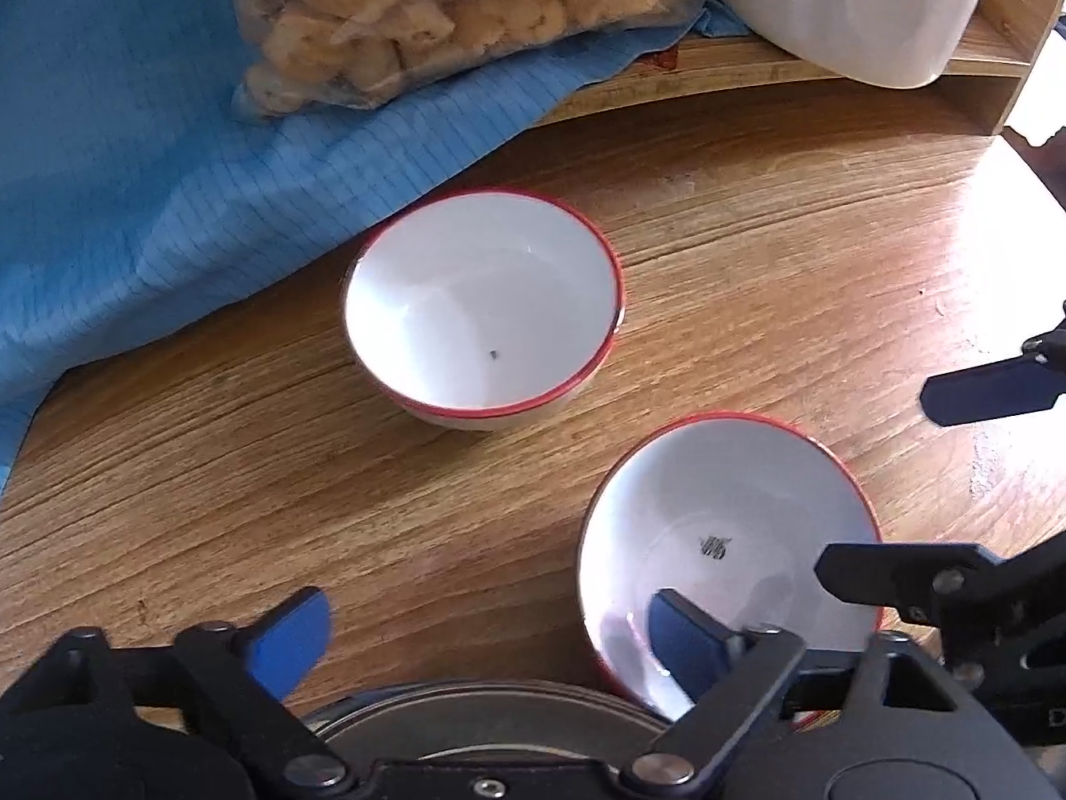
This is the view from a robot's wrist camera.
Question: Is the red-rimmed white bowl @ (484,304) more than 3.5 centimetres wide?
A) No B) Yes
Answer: B

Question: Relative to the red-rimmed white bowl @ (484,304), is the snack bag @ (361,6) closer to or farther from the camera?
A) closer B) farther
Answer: A

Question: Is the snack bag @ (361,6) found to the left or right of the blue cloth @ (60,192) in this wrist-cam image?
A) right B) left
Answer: A

